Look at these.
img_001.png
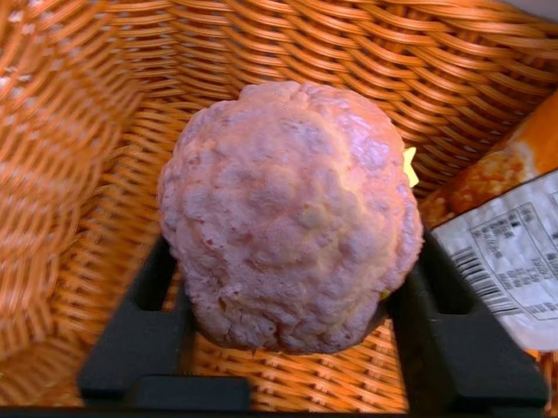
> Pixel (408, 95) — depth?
5.9 in.
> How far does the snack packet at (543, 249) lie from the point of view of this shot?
4.3 in.
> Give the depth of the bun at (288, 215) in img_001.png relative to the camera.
3.1 in.
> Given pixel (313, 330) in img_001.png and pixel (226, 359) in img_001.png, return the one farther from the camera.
Pixel (226, 359) in img_001.png.
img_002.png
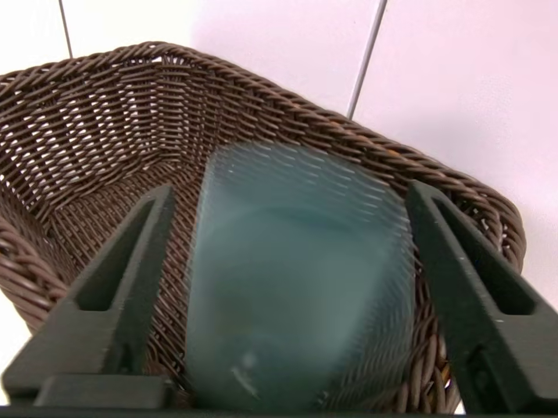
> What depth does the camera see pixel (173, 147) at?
13.2 in.
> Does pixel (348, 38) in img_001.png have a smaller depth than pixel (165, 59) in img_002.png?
Yes.
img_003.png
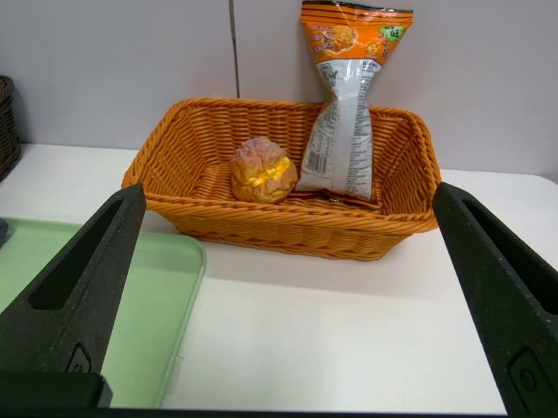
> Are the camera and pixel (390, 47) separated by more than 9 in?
Yes.
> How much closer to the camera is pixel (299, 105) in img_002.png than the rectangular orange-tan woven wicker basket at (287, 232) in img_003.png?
4.3 in.
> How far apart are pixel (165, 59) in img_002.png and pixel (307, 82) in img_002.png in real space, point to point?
4.9 in.
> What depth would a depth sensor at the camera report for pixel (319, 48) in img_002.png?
9.4 in.
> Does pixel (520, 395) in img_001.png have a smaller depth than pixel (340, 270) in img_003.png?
Yes.
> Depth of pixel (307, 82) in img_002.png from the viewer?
10.1 in.
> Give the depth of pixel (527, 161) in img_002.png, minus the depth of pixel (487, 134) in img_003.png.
-10.9 in.
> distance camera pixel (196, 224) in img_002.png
11.1 in.
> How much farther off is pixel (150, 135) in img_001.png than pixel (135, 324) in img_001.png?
3.6 in.
